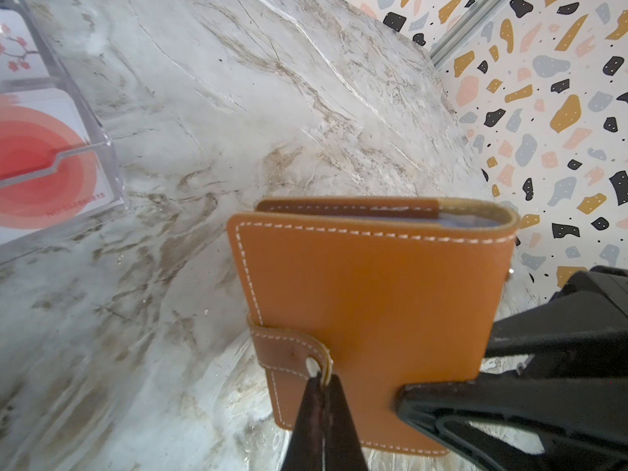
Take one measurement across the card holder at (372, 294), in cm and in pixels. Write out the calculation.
Real span: about 7.6 cm
Edges: (249, 324), (490, 327)
Span in the image = sqrt((490 - 249)^2 + (327 - 324)^2) = 241 px
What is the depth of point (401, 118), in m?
0.45
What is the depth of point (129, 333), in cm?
15.9
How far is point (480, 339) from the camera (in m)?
0.08
